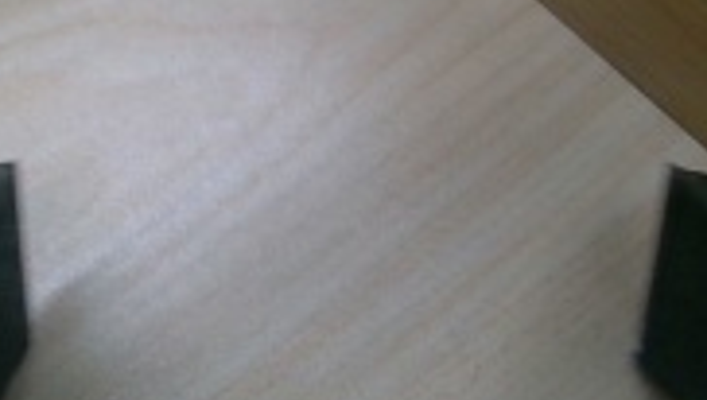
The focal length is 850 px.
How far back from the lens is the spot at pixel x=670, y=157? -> approximately 4.8 inches
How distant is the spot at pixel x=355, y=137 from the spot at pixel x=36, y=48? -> approximately 2.0 inches
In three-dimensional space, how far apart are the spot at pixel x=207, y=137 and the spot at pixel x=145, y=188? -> approximately 0.4 inches
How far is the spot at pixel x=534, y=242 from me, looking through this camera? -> approximately 4.5 inches
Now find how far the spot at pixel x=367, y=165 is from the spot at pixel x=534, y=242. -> approximately 1.0 inches
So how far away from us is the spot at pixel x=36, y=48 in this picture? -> approximately 4.8 inches
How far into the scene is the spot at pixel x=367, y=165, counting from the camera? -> approximately 4.6 inches
